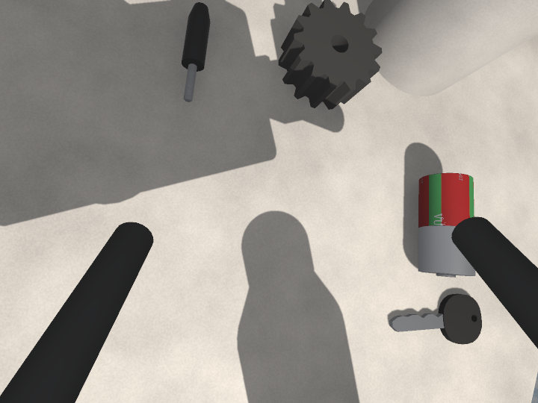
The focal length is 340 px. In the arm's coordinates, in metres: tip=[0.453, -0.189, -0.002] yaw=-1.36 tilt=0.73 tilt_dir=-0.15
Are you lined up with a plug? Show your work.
Plug: at (195, 45)
Going straight down, the gripper lands at: (259, 239)
Error right in the image ≈ -0.032 m
Error up in the image ≈ 0.088 m
Image right, in the arm's axes = (cos(yaw), sin(yaw)) = (cos(-1.36), sin(-1.36)) = (0.209, -0.978)
Image up, in the arm's axes = (-sin(yaw), cos(yaw)) = (0.978, 0.209)
Move = error right × image right + error up × image up = -0.032 × (0.209, -0.978) + 0.088 × (0.978, 0.209) = (0.079, 0.050) m
New position = tip + move = (0.453, -0.189) + (0.079, 0.050) = (0.532, -0.139) m
Length of the move = √(0.079² + 0.050²) = 0.093 m
Lined up (within 0.02 m)? 0.093 ≥ 0.02, so no
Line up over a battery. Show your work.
Battery: at (439, 222)
Going straight down, the gripper lands at: (259, 239)
Error right in the image ≈ 0.087 m
Error up in the image ≈ 0.007 m
Image right, in the arm's axes = (cos(yaw), sin(yaw)) = (cos(-1.36), sin(-1.36)) = (0.209, -0.978)
Image up, in the arm's axes = (-sin(yaw), cos(yaw)) = (0.978, 0.209)
Move = error right × image right + error up × image up = 0.087 × (0.209, -0.978) + 0.007 × (0.978, 0.209) = (0.025, -0.084) m
New position = tip + move = (0.453, -0.189) + (0.025, -0.084) = (0.478, -0.273) m
Length of the move = √(0.025² + (-0.084)²) = 0.088 m
Already lined up (within 0.02 m)? 0.088 ≥ 0.02, so no
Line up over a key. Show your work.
Key: at (450, 319)
Going straight down, the gripper lands at: (259, 239)
Error right in the image ≈ 0.103 m
Error up in the image ≈ -0.043 m
Image right, in the arm's axes = (cos(yaw), sin(yaw)) = (cos(-1.36), sin(-1.36)) = (0.209, -0.978)
Image up, in the arm's axes = (-sin(yaw), cos(yaw)) = (0.978, 0.209)
Move = error right × image right + error up × image up = 0.103 × (0.209, -0.978) + (-0.043) × (0.978, 0.209) = (-0.021, -0.110) m
New position = tip + move = (0.453, -0.189) + (-0.021, -0.110) = (0.432, -0.299) m
Length of the move = √((-0.021)² + (-0.110)²) = 0.112 m
Already lined up (within 0.02 m)? 0.112 ≥ 0.02, so no
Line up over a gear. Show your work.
Gear: at (325, 62)
Going straight down, the gripper lands at: (259, 239)
Error right in the image ≈ 0.027 m
Error up in the image ≈ 0.081 m
Image right, in the arm's axes = (cos(yaw), sin(yaw)) = (cos(-1.36), sin(-1.36)) = (0.209, -0.978)
Image up, in the arm's axes = (-sin(yaw), cos(yaw)) = (0.978, 0.209)
Move = error right × image right + error up × image up = 0.027 × (0.209, -0.978) + 0.081 × (0.978, 0.209) = (0.085, -0.009) m
New position = tip + move = (0.453, -0.189) + (0.085, -0.009) = (0.538, -0.198) m
Length of the move = √(0.085² + (-0.009)²) = 0.085 m
Already lined up (within 0.02 m)? 0.085 ≥ 0.02, so no
